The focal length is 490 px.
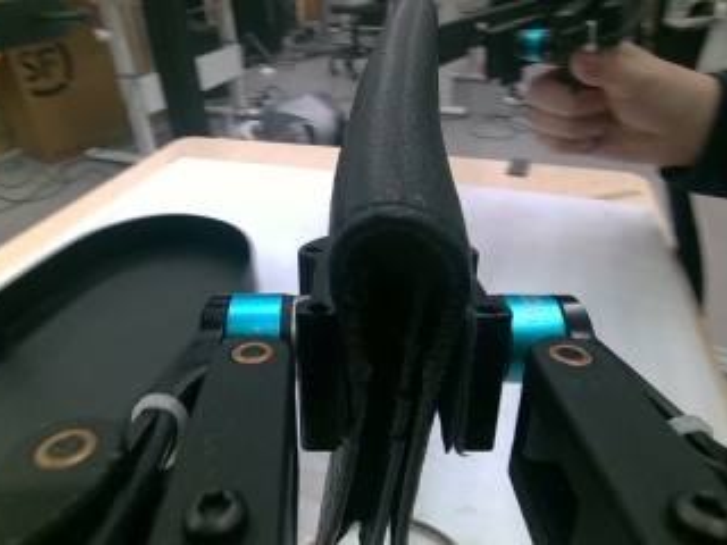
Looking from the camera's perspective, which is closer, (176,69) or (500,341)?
(500,341)

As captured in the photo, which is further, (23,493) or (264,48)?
(264,48)

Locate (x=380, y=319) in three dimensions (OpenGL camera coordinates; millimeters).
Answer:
(3, -7, -77)

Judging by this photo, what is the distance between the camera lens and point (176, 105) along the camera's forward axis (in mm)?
1305

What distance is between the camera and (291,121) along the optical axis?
1.909m

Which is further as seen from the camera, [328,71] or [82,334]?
[328,71]

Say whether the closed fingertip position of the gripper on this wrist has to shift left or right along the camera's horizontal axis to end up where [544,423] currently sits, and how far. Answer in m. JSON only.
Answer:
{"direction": "right", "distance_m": 0.021}

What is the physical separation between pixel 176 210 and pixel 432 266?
444mm

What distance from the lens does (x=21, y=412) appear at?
269mm

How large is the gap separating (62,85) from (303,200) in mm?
2284

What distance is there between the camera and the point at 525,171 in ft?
1.833

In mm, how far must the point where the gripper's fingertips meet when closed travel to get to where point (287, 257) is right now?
288

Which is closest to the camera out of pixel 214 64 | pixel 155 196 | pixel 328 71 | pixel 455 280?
pixel 455 280

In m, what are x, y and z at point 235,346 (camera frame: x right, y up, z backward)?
(-0.020, -0.011, -0.075)

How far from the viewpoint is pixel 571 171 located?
0.562m

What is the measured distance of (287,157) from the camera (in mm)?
602

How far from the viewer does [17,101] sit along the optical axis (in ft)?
6.904

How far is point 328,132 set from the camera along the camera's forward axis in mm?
1943

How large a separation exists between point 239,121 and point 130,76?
541 millimetres

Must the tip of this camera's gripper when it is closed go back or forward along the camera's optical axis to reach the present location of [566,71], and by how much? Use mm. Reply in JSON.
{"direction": "forward", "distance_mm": 196}

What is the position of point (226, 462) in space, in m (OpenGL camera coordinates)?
(-0.015, -0.020, -0.052)

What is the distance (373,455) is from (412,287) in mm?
33

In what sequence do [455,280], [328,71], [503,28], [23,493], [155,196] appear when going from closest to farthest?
1. [23,493]
2. [455,280]
3. [503,28]
4. [155,196]
5. [328,71]

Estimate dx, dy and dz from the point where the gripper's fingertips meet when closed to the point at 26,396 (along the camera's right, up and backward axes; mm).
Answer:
(-202, -65, -165)

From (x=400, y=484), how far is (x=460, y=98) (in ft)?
9.806

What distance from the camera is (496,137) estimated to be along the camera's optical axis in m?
2.348

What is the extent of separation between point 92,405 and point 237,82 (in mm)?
2663
